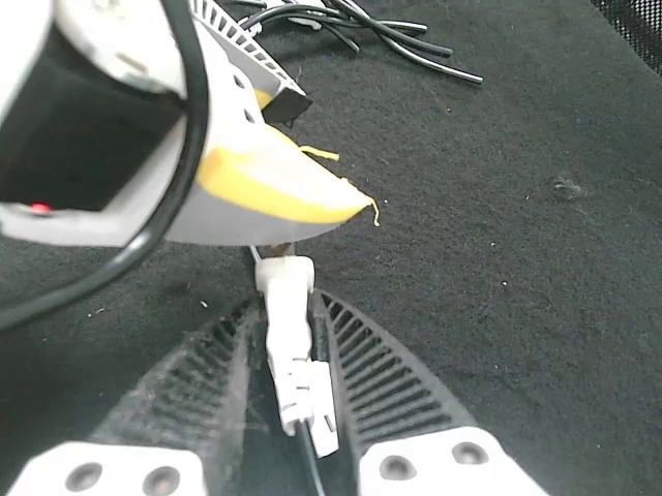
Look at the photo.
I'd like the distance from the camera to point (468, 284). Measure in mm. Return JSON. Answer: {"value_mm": 238}
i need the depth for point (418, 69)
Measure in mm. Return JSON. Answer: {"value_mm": 301}
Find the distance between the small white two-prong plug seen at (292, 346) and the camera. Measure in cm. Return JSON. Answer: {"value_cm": 11.7}
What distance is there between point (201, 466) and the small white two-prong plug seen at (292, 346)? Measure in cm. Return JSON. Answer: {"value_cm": 4.6}
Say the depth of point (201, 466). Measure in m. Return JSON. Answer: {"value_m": 0.073}
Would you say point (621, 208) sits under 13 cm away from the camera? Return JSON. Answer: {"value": false}
